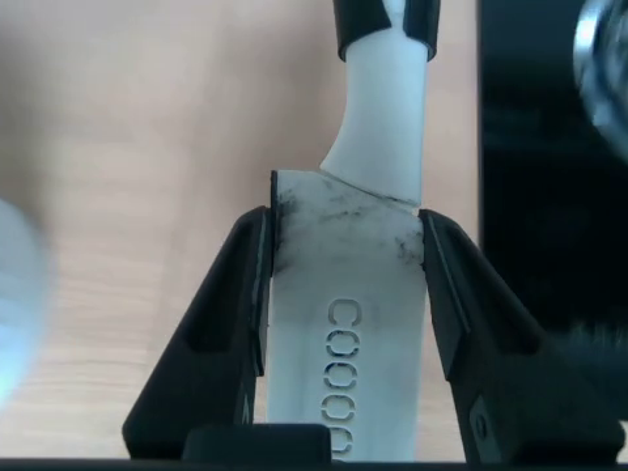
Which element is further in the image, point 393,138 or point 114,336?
point 114,336

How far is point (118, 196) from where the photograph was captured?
12.60 inches

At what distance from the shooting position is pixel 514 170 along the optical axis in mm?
324

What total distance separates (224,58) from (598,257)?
33.3cm

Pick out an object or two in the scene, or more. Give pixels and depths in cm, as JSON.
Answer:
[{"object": "knife", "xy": [382, 118], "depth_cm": 13.4}]

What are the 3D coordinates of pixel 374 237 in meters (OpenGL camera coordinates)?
(0.018, -0.001, -0.130)

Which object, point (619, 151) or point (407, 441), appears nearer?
point (407, 441)

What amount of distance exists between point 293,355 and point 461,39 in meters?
0.34

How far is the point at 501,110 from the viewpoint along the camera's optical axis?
1.112ft

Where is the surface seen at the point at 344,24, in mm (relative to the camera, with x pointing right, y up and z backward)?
(10, 69, -139)

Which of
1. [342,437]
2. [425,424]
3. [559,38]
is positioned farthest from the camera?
[559,38]

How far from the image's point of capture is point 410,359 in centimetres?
13.0

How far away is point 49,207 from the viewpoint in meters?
0.32

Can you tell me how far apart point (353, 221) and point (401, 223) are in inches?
0.57

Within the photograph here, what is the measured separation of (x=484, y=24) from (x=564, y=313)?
250mm

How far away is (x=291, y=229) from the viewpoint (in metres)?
0.13

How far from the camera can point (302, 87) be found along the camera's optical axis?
0.36 m

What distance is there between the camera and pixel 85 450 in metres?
0.26
